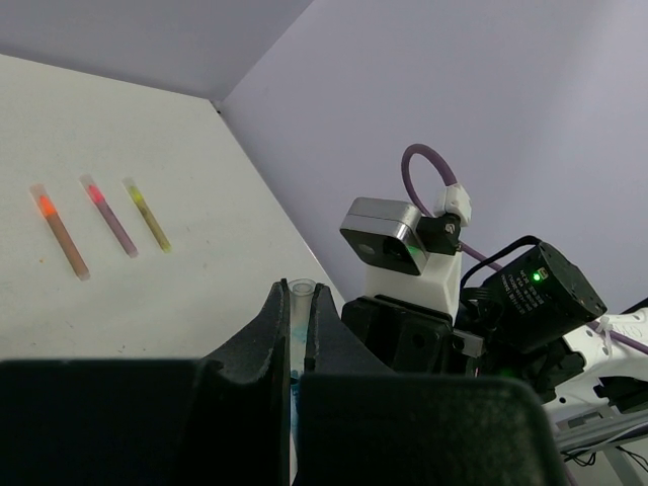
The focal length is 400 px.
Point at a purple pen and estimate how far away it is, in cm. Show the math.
Position in the image: (95, 194)
Endpoints: (84, 176), (135, 256)
Apparent size = sqrt((135 - 84)**2 + (256 - 176)**2) = 95 px
Actual size ~ 12.4 cm
Depth = focal length * actual size / apparent size = 400 * 12.4 / 95 = 52.2 cm
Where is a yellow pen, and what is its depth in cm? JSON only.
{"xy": [129, 182], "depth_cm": 55.2}
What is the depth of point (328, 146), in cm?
85.2
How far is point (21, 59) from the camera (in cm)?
53.0
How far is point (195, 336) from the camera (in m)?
0.496
